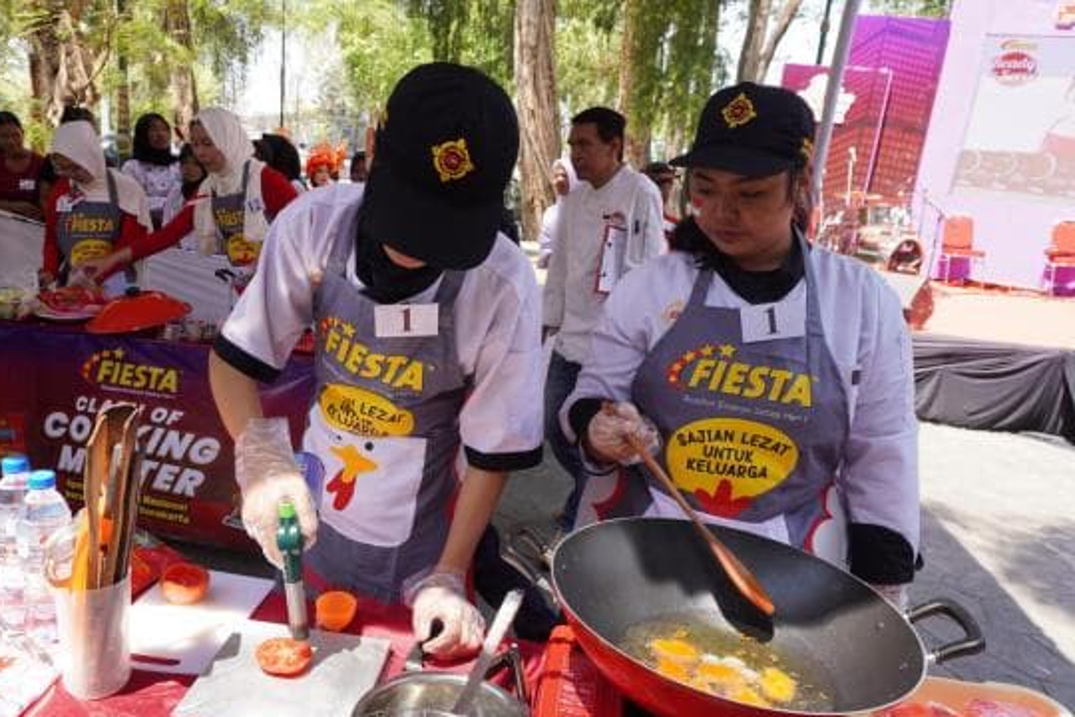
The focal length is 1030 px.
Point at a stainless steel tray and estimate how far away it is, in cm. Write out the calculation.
Location: (281, 698)
Edge pixels: (172, 712), (381, 674)
Apparent size = √((381 − 172)² + (712 − 674)²) = 212 px
True size ≈ 24.2 cm
Distance from the camera = focal length × true size / apparent size = 1030 × 24.2 / 212 = 117.6 cm
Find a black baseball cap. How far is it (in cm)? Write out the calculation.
Location: (442, 166)
Edge pixels: (427, 261), (458, 64)
Apparent size = √((458 − 427)² + (261 − 64)²) = 199 px
True size ≈ 23.4 cm
Distance from the camera = focal length × true size / apparent size = 1030 × 23.4 / 199 = 121.1 cm
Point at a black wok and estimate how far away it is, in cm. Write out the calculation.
Location: (703, 598)
Edge pixels: (552, 574), (982, 650)
Apparent size = √((982 − 552)² + (650 − 574)²) = 437 px
True size ≈ 51.4 cm
Distance from the camera = focal length × true size / apparent size = 1030 × 51.4 / 437 = 121.1 cm
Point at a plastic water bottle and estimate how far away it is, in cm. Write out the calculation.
Location: (8, 540)
Edge pixels: (8, 457), (8, 628)
Apparent size = 628 − 457 = 171 px
True size ≈ 21.4 cm
Distance from the camera = focal length × true size / apparent size = 1030 × 21.4 / 171 = 128.9 cm
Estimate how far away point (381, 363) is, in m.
1.422
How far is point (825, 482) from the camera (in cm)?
145.5
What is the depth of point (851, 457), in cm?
146.1
